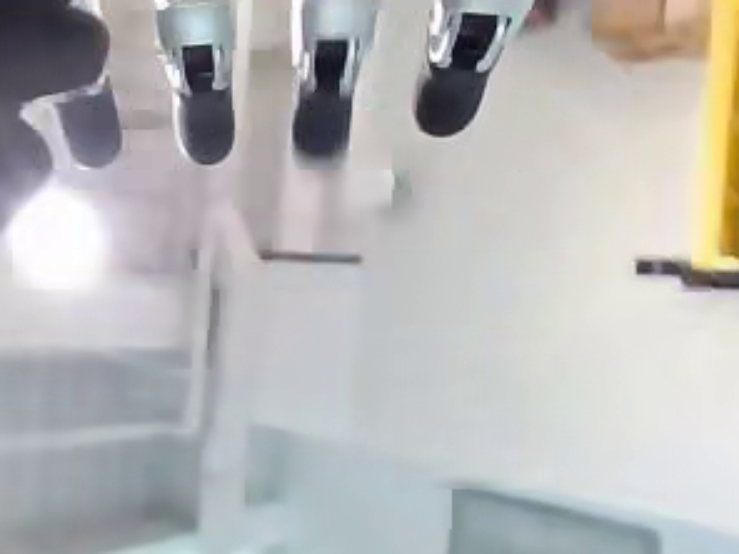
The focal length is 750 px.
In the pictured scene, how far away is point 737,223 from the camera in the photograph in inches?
63.43

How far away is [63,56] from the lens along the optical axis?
0.195 ft

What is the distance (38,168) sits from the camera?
0.220 ft

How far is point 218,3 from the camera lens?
18.8 centimetres

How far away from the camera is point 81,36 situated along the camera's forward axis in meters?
0.063
